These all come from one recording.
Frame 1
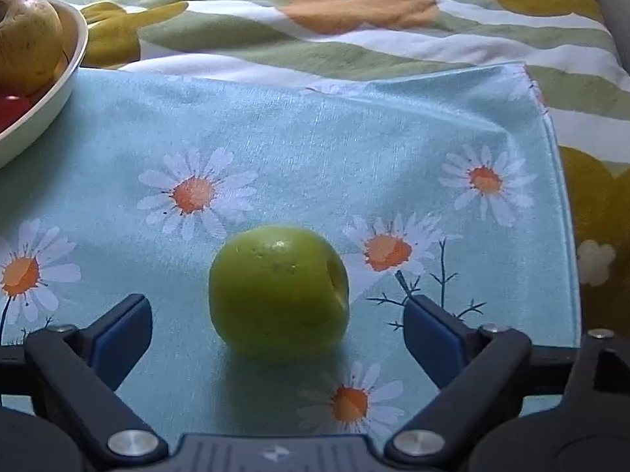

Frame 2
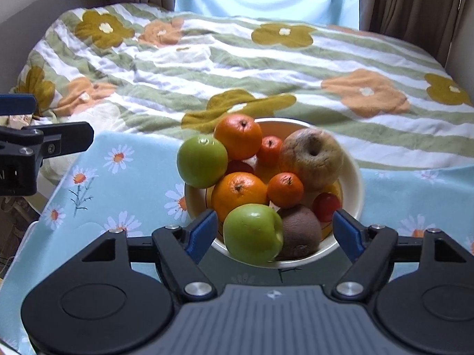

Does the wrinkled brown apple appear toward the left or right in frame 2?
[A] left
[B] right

[B] right

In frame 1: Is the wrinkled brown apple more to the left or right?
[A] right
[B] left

[B] left

